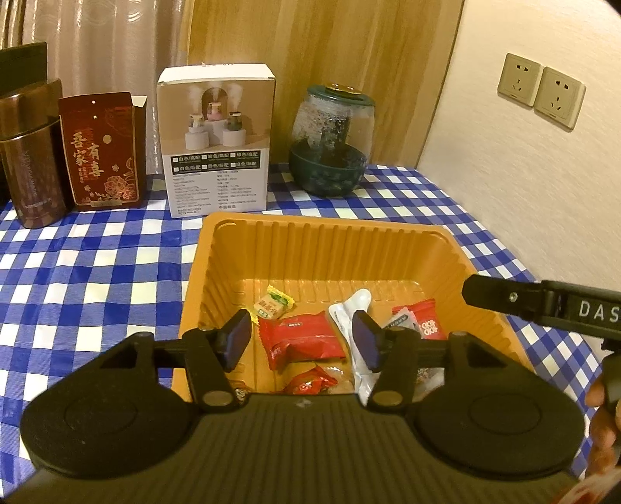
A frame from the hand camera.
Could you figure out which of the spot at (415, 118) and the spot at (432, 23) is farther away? spot at (415, 118)
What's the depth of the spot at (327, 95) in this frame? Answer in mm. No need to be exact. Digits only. 361
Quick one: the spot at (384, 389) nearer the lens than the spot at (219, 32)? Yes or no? Yes.
